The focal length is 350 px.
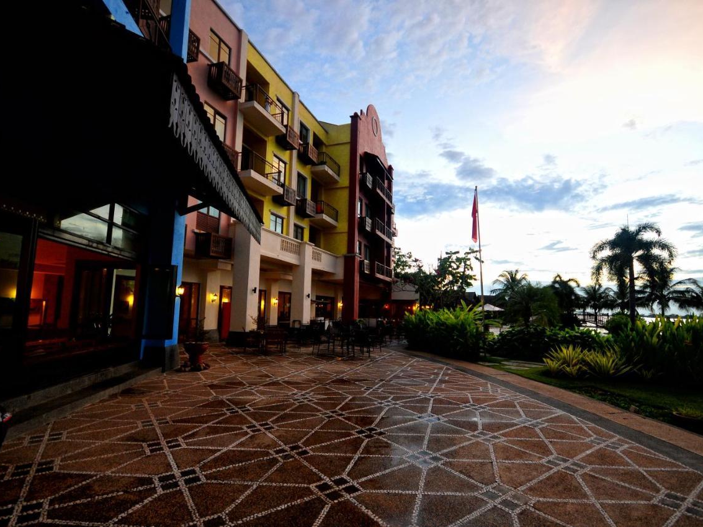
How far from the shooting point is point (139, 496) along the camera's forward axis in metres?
2.99

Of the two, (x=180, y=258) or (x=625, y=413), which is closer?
(x=625, y=413)

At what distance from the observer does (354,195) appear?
74.3 feet

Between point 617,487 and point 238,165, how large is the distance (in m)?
16.5

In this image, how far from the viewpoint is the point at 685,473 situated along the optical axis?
3578 mm

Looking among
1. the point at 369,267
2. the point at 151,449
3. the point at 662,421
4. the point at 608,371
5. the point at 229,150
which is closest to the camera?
the point at 151,449

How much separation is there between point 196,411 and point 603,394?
7.93m

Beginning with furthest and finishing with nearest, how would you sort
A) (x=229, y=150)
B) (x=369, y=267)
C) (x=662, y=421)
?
(x=369, y=267)
(x=229, y=150)
(x=662, y=421)

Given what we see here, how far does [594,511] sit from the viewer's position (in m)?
2.87

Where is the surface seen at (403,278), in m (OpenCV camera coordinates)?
(4.60, 1.32, 30.77)

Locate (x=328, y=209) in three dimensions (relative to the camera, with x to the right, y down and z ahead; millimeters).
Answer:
(-1443, -3434, 22479)

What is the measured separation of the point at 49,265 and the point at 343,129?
18718 mm

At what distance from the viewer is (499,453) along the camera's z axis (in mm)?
4065

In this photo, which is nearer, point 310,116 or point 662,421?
point 662,421

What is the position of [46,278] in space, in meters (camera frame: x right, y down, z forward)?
(-7.95, 0.39, 9.39)

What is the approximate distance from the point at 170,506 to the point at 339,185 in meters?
21.7

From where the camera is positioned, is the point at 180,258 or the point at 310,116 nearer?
the point at 180,258

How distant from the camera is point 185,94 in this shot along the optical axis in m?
3.55

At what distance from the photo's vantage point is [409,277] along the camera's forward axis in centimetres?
3001

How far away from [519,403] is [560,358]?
3915 millimetres

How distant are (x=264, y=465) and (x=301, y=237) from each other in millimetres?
17931

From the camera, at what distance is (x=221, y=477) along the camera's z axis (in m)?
3.35

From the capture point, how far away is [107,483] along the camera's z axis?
3.19 meters
